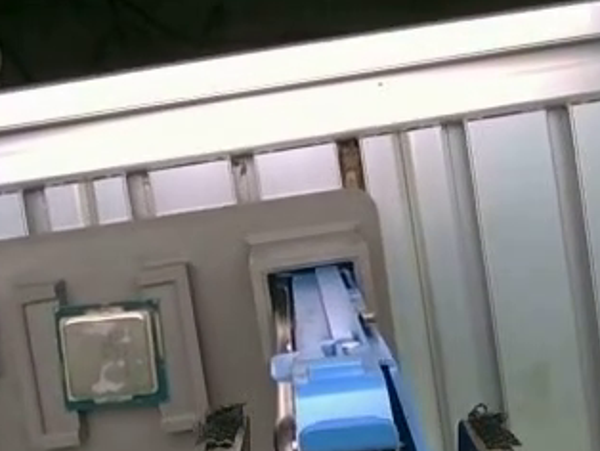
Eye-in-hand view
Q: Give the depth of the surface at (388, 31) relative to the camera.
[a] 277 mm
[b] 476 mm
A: a
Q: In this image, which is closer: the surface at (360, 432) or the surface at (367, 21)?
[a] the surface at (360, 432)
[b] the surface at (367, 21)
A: a
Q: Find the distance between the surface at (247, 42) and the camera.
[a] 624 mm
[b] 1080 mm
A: b
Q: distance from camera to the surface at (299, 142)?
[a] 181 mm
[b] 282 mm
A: b
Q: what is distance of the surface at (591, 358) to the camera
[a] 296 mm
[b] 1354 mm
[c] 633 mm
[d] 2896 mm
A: a
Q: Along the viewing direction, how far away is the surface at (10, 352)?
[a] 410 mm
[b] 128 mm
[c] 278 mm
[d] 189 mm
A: c
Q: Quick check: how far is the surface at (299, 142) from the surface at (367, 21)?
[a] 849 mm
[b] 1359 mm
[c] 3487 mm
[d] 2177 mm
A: a
